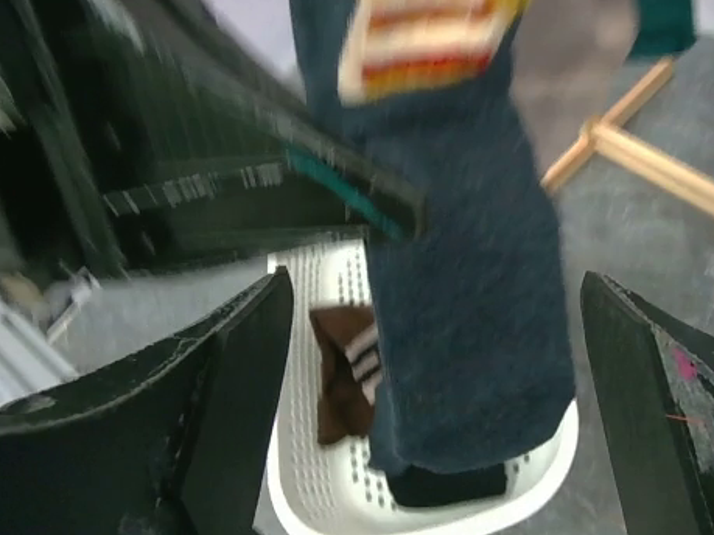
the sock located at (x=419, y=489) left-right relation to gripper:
left
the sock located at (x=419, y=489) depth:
0.487 m
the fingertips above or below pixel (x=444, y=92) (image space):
below
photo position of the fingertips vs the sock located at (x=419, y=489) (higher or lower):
higher
